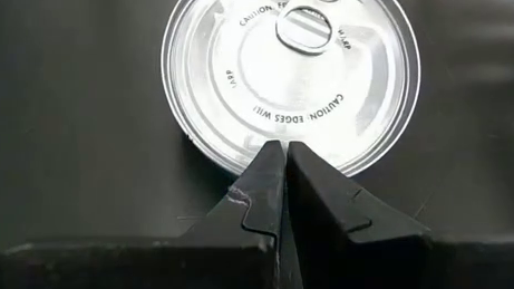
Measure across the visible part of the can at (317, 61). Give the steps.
Real size ≈ 8.1 cm
Opposite edges: (162, 60), (418, 62)
Apparent size = √((418 - 162)² + (62 - 60)²) = 256 px
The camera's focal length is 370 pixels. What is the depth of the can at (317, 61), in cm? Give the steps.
Depth = focal length × real size / apparent size = 370 × 8.1 / 256 = 11.7 cm
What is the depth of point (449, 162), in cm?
13.8
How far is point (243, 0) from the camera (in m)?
0.120
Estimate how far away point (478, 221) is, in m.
0.126
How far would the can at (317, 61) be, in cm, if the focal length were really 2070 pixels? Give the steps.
Depth = focal length × real size / apparent size = 2070 × 8.1 / 256 = 65.5 cm
